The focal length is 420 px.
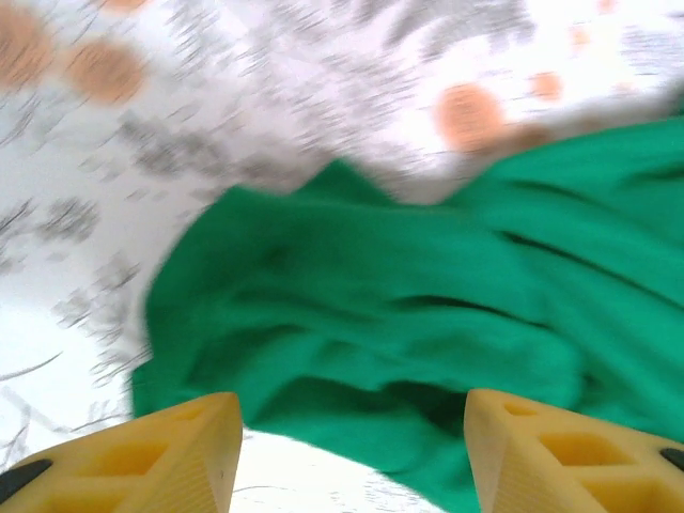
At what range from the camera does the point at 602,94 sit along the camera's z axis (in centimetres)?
24.6

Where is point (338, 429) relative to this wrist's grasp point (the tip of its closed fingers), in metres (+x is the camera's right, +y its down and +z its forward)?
(-0.005, 0.035, 0.074)

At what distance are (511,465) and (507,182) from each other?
0.159 m

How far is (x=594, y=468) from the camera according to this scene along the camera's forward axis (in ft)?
0.194

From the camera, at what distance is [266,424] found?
16.4cm

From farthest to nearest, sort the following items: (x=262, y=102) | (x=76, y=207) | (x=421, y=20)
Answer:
1. (x=421, y=20)
2. (x=262, y=102)
3. (x=76, y=207)

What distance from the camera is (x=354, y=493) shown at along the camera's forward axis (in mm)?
186

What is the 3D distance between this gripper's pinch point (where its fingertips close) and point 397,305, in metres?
0.083

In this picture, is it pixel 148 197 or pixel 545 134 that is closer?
pixel 148 197

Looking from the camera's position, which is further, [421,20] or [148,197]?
[421,20]

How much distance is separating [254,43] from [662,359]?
23.6 cm

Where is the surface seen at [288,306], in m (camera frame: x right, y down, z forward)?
(-0.023, 0.020, 0.170)

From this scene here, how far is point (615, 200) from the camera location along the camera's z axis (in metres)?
0.212

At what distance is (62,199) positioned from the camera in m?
0.166

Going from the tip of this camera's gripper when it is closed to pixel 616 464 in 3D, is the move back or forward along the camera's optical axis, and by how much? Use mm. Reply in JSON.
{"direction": "back", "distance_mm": 33}

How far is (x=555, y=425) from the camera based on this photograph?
72 millimetres

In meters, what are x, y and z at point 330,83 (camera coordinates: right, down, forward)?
(-0.007, -0.084, 0.201)

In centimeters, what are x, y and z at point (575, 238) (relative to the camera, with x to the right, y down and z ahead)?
(10.9, -0.9, 19.7)

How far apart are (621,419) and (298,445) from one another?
14.5 centimetres

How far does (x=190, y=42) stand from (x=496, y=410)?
192 millimetres

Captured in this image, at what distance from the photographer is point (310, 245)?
16.8 cm

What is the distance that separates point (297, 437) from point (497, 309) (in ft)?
0.320

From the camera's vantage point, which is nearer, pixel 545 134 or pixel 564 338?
pixel 564 338

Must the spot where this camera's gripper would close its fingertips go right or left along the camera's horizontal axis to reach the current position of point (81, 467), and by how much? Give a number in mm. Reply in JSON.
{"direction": "left", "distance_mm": 42}

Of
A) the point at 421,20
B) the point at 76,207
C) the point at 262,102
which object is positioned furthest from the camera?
the point at 421,20

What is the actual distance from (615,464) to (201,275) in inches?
5.62

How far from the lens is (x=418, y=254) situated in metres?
0.170
